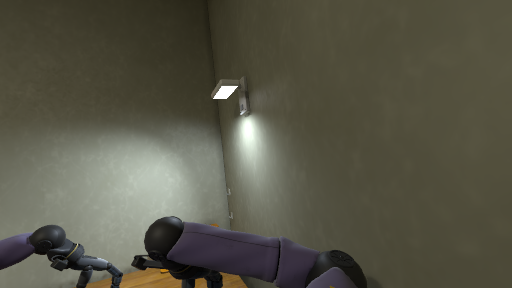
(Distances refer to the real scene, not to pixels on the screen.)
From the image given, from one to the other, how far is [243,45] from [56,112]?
955mm

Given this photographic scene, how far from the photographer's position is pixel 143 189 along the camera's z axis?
1.219 metres

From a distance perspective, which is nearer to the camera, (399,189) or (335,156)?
(399,189)

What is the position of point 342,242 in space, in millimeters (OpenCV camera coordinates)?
(185, 211, 499)

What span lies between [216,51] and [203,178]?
73.8 cm

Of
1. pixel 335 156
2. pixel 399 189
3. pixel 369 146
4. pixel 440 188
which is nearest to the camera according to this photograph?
pixel 440 188

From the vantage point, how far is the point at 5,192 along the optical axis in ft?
3.340

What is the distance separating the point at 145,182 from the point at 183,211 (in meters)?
0.255

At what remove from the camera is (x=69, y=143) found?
1122 millimetres

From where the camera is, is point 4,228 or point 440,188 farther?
point 4,228

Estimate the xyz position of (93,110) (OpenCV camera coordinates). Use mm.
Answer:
(-819, -169, 1173)

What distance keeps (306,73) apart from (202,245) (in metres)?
0.441

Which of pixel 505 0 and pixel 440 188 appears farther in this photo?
pixel 440 188

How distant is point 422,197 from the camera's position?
337 mm

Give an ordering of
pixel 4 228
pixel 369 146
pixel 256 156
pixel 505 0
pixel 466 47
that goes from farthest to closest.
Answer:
1. pixel 4 228
2. pixel 256 156
3. pixel 369 146
4. pixel 466 47
5. pixel 505 0

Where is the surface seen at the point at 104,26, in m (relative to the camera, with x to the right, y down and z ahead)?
(-0.802, -0.622, 1.232)

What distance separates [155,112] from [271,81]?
80.8 cm

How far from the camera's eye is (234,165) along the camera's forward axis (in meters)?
1.196

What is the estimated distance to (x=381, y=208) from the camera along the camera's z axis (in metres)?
0.402

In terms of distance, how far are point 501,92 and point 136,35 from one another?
1.492 m

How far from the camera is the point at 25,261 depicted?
1.018 metres

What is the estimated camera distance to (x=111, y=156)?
1.181 m

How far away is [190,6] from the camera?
141.9 cm
